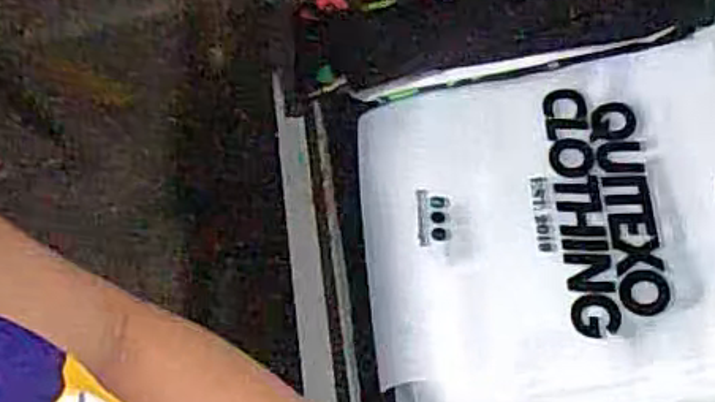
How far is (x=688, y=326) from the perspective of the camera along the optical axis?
0.544m

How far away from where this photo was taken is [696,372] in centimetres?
52.8

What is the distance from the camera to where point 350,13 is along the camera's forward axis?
647mm

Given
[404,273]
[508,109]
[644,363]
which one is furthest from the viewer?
[508,109]

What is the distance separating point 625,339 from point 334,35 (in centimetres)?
30.1

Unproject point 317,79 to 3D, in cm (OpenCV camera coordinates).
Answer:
(-2.8, -9.1, 69.1)

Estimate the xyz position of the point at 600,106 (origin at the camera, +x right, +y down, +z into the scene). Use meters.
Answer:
(0.181, -0.071, 0.649)

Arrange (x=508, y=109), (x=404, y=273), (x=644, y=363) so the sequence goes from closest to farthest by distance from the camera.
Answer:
(x=644, y=363) → (x=404, y=273) → (x=508, y=109)

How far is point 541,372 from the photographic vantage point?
1.787 ft

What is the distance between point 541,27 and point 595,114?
0.075 m

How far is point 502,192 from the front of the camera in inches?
24.52

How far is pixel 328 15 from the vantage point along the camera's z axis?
65.2 centimetres

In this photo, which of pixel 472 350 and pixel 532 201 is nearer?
pixel 472 350

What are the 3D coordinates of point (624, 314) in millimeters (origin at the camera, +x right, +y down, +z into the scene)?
(174, 74, 561)

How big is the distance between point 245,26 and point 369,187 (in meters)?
0.151

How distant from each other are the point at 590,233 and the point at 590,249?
1.3cm

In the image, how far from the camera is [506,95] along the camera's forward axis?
2.189 feet

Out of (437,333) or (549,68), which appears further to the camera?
(549,68)

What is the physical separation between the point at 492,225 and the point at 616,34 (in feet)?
0.582

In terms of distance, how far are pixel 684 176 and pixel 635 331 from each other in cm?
12.5

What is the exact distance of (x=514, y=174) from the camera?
0.630m

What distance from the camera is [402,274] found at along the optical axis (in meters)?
0.594

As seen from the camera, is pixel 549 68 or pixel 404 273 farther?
pixel 549 68
